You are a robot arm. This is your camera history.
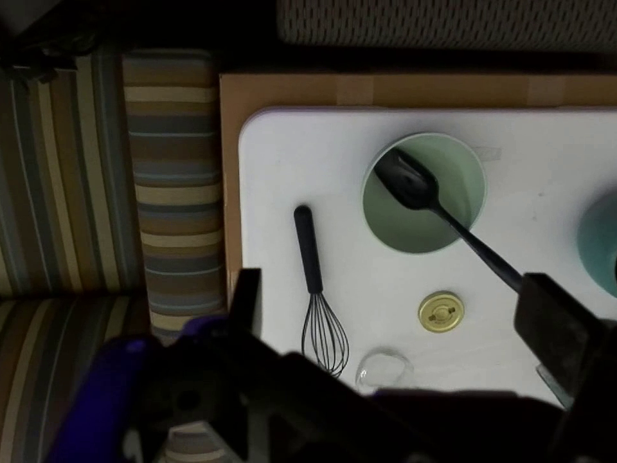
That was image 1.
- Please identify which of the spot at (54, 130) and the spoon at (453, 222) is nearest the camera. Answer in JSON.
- {"answer": "spoon at (453, 222)"}
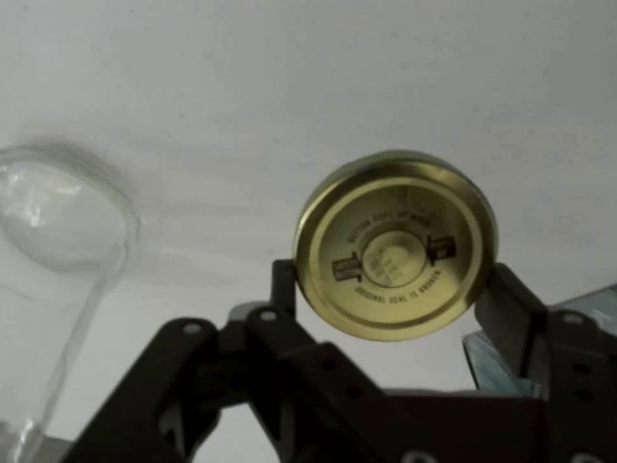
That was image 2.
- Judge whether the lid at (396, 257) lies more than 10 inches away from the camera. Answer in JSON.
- {"answer": false}
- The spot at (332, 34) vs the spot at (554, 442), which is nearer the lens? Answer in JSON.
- {"answer": "spot at (554, 442)"}
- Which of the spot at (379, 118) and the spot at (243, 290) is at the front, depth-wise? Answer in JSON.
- {"answer": "spot at (379, 118)"}
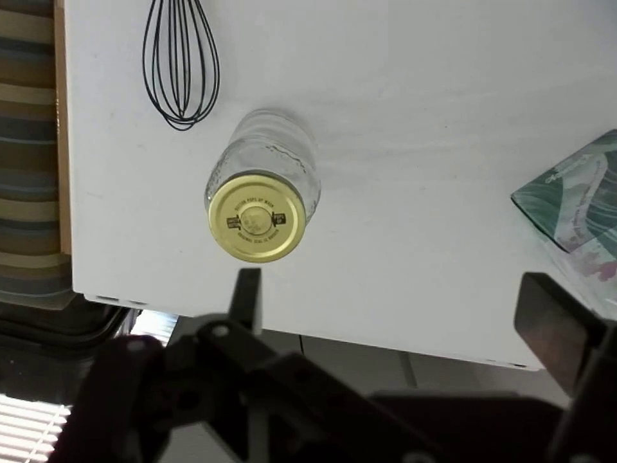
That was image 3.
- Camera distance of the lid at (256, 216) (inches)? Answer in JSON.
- {"answer_in": 12.3}
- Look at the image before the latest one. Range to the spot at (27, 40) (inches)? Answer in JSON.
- {"answer_in": 8.0}
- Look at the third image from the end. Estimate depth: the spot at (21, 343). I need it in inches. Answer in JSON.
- {"answer_in": 32.7}
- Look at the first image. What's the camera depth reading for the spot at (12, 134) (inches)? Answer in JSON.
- {"answer_in": 32.0}
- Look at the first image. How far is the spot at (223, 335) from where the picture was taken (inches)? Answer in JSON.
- {"answer_in": 4.4}
